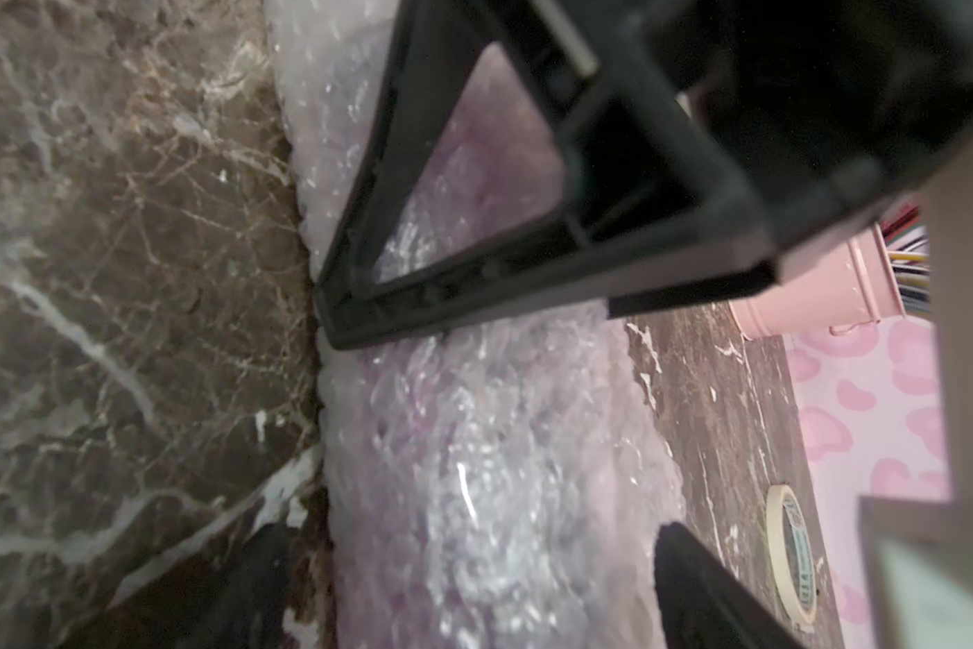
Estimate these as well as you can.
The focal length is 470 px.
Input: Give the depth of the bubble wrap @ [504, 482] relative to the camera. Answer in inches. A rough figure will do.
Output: Depth: 4 in.
